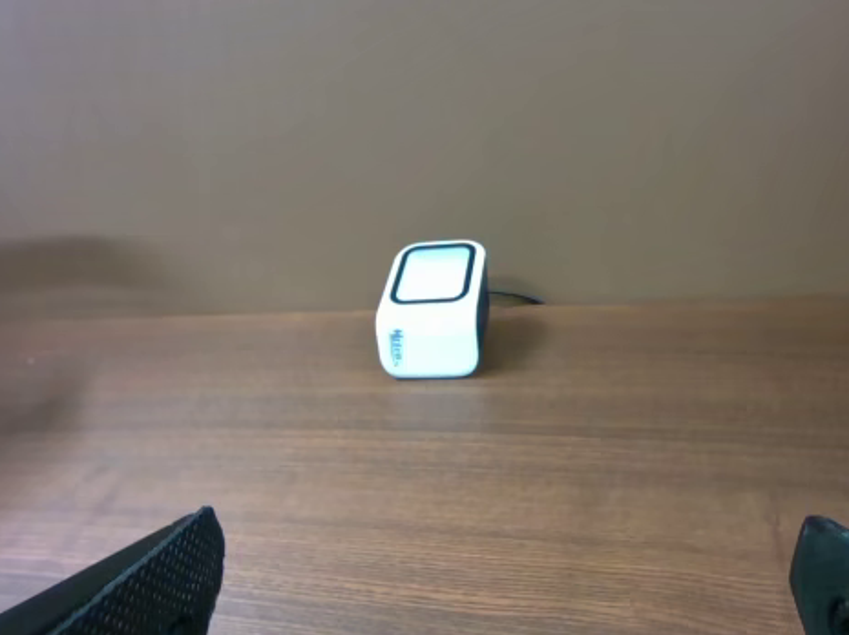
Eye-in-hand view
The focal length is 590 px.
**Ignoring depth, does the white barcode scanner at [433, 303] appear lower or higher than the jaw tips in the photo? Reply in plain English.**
In the photo, the white barcode scanner at [433, 303] appears higher than the jaw tips.

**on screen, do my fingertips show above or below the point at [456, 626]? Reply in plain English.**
The fingertips appear above the point at [456, 626] in the photo.

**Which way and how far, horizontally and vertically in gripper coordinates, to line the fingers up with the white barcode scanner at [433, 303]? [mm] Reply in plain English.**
Move 67 mm to the left and 124 mm down.

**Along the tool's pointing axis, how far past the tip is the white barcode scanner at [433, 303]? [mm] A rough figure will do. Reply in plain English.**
Estimated 403 mm.

